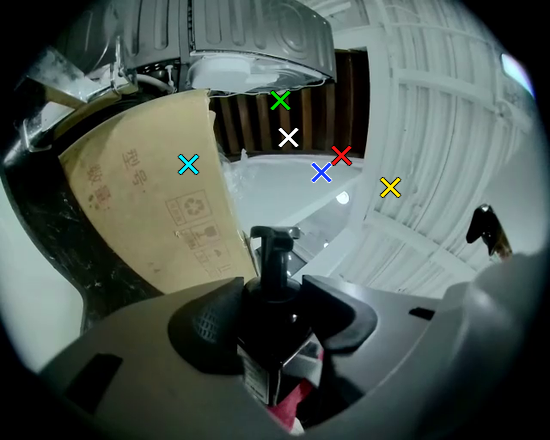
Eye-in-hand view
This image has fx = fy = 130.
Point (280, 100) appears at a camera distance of 1.22 m.
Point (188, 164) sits 0.17 m from the camera.
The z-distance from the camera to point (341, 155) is 1.40 m.
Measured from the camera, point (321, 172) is 1.35 m away.
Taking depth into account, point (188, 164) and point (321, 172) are 1.42 m apart.
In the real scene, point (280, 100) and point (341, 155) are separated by 0.99 m, point to point.
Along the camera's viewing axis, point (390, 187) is 1.28 m out.
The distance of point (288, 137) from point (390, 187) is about 1.47 m.
